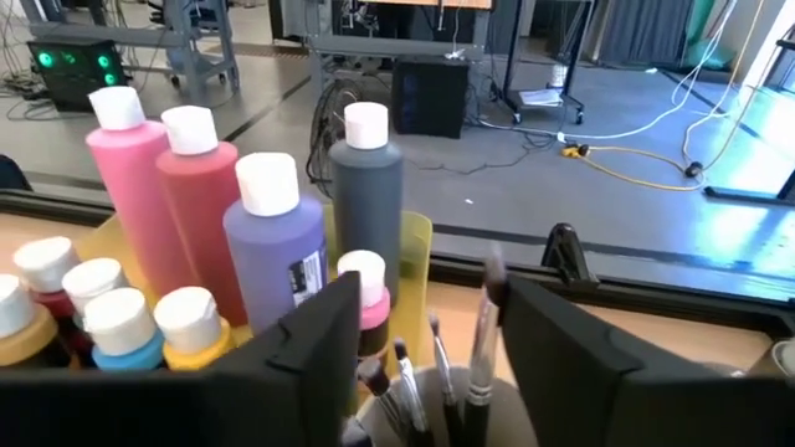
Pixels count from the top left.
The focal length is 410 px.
Left or right of the claw is the white cap at (266, 171)? Answer: The answer is left.
how far the brush at (442, 364) from gripper fingers Answer: approx 6.3 centimeters
Looking down the gripper's axis, how far ahead of the tips is the white cap at (266, 171)? Answer: Approx. 8.7 centimeters.
